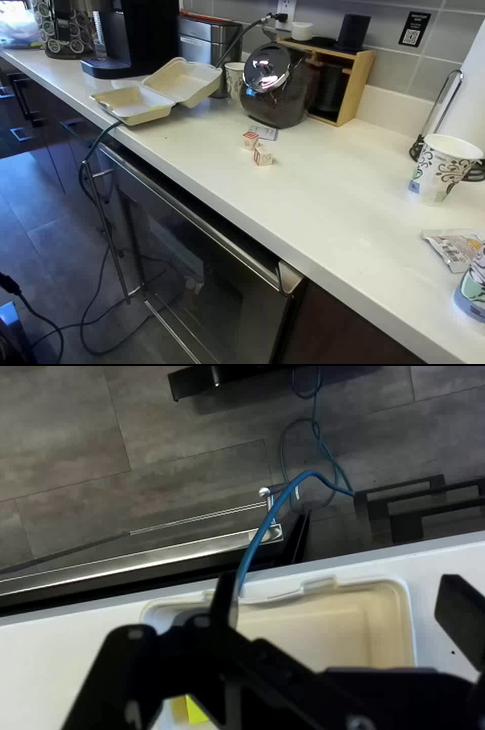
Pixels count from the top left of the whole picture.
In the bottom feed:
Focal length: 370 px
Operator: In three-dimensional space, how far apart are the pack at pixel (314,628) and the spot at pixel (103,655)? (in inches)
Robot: 10.1 inches
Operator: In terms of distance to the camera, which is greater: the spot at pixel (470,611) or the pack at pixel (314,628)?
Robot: the pack at pixel (314,628)
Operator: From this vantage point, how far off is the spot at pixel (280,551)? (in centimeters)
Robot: 39.3 centimeters
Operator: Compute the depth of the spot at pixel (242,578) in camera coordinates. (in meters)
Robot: 0.341 meters
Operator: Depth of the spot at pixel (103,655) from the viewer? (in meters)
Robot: 0.101 meters
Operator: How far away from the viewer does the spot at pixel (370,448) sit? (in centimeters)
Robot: 117.5 centimeters
